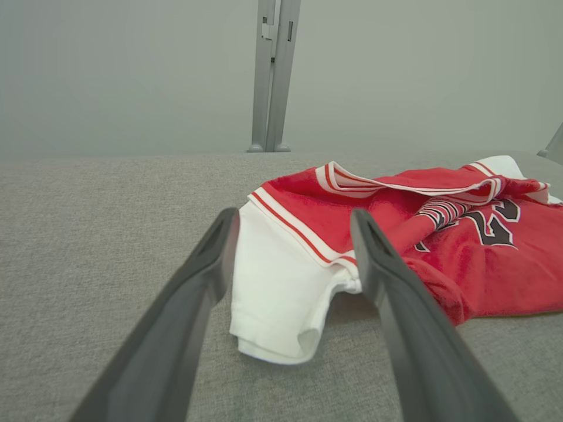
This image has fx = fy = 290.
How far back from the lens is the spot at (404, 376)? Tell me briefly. Maybe 6.5 cm.
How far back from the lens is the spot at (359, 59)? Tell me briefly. Maybe 61.3 cm.
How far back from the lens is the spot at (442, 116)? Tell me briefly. Maybe 75.8 cm.
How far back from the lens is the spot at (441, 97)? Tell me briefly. Maybe 72.0 cm.
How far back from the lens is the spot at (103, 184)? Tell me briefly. Maybe 27.7 cm.
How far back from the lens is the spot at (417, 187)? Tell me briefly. Maybe 26.6 cm.
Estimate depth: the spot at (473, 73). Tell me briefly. Around 69.8 cm.
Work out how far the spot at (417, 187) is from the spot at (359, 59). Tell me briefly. Best guess: 47.0 cm.
